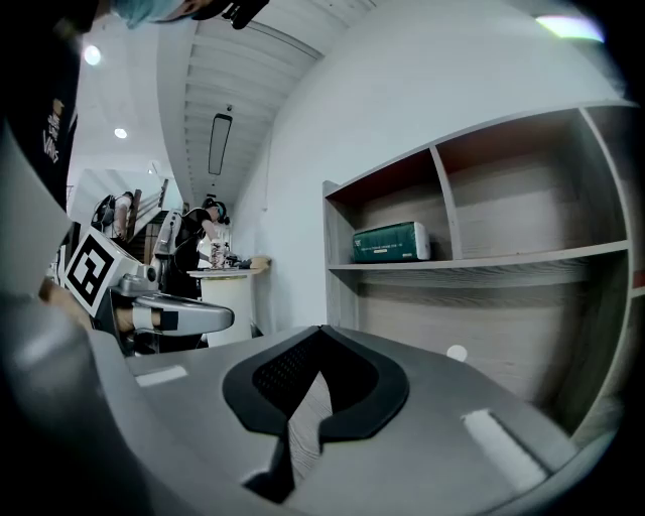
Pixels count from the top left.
- Estimate how far from the lens the spot at pixel <354, 202> is.
- 482 mm
- I need to know if the spot at pixel <312, 160> is closer than 1800 mm to the camera.
- yes
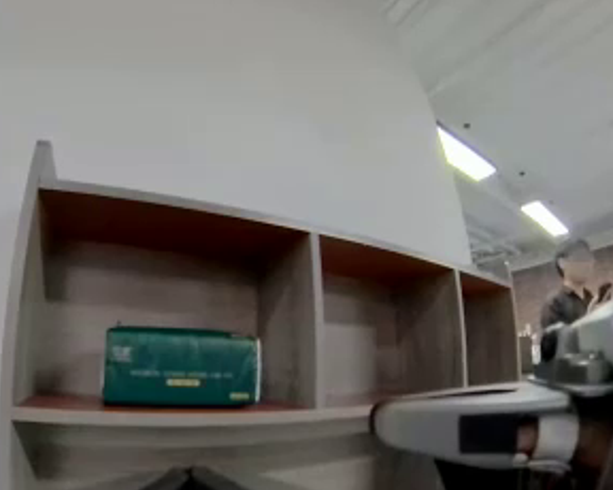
- Estimate how far from the lens the spot at pixel <409, 58> is.
- 1212 mm
- I need to know if the spot at pixel <15, 90> is closer than 810 mm to the camera.
- yes
